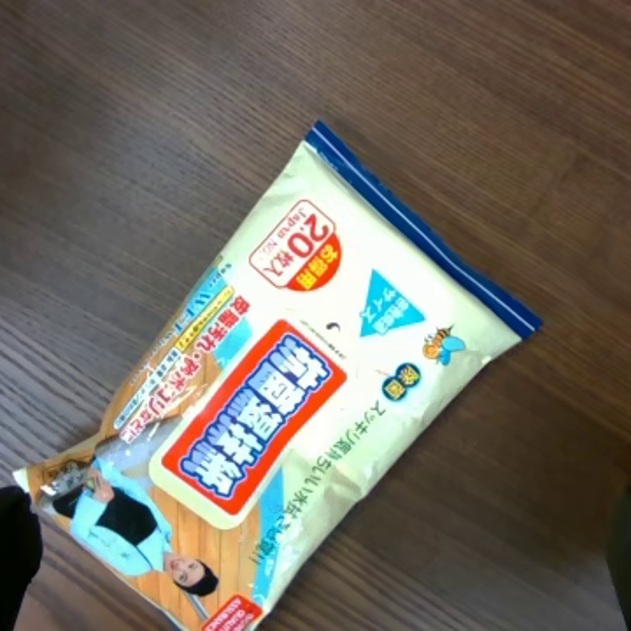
Prompt: Is the snack packet at (335, 326) less than 120 mm from where the fingers end? Write 1 for yes and 0 for no.
Response: 0

